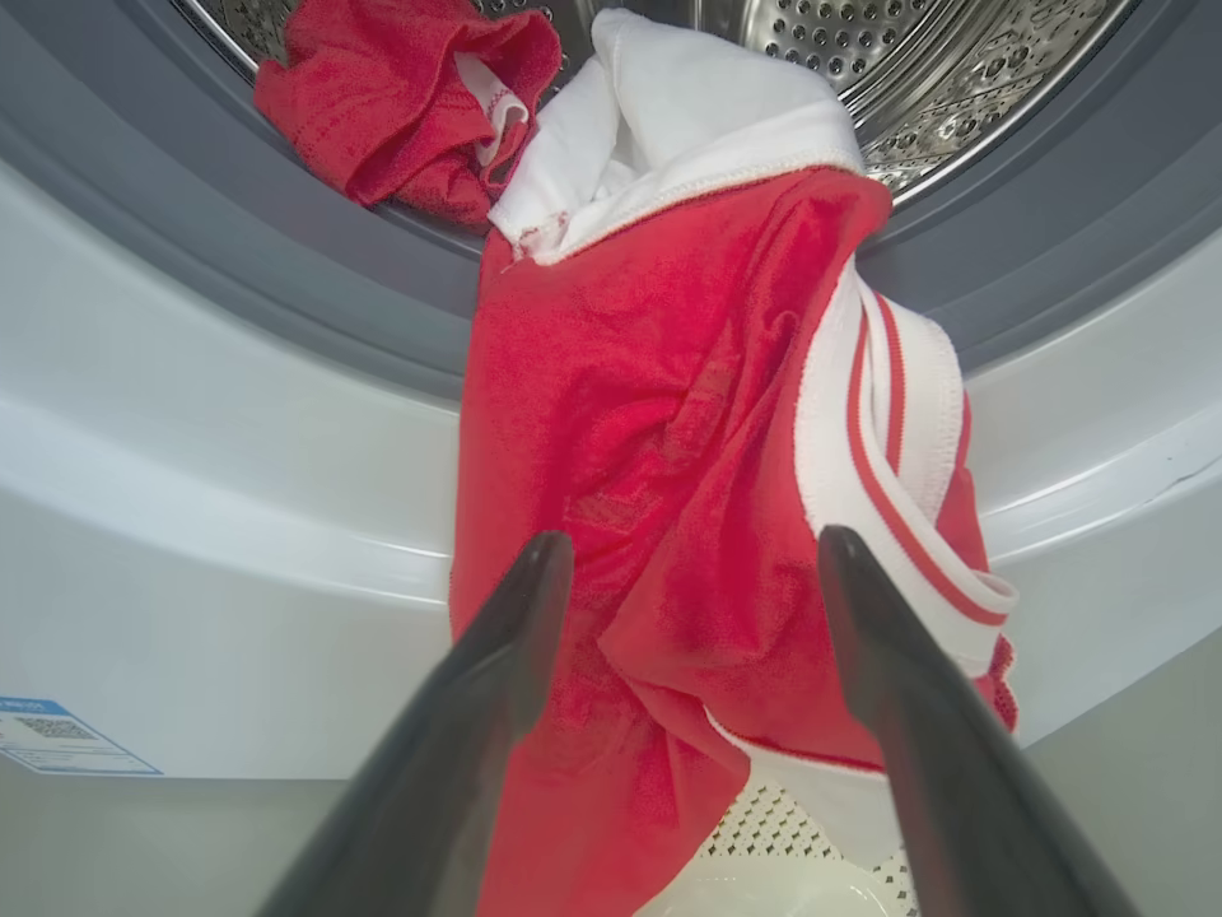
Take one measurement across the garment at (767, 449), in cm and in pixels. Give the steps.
Real size ≈ 12.9 cm
Edge pixels: (460, 479), (968, 430)
Apparent size = √((968 - 460)² + (479 - 430)²) = 510 px
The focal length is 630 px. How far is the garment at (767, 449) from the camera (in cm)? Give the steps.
Depth = focal length × real size / apparent size = 630 × 12.9 / 510 = 15.9 cm
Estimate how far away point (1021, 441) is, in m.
0.20
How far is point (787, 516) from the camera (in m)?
0.13
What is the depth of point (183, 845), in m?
0.35
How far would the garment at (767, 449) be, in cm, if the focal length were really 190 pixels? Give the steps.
Depth = focal length × real size / apparent size = 190 × 12.9 / 510 = 4.8 cm
